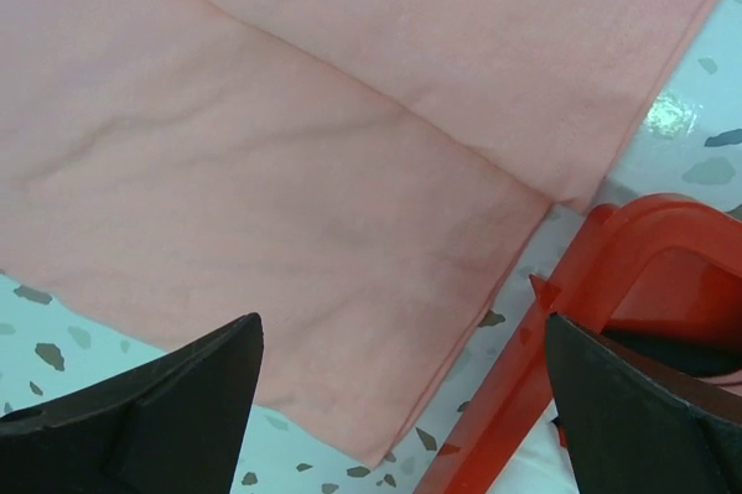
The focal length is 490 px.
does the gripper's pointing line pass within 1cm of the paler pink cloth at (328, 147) No
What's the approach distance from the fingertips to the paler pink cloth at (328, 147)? 9.7cm
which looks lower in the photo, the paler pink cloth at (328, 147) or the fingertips The fingertips
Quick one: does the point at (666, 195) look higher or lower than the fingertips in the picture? Higher
